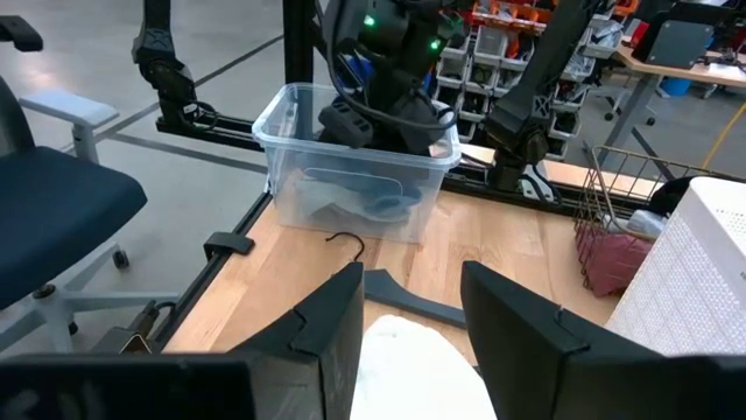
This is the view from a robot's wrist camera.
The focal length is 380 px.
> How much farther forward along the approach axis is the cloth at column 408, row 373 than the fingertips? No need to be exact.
0.11 metres forward.
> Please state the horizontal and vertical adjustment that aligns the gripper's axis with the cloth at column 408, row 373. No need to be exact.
0.01 metres right, 0.14 metres down.
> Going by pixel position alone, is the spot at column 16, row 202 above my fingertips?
Yes.
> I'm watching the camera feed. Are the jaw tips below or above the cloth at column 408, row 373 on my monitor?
Above.
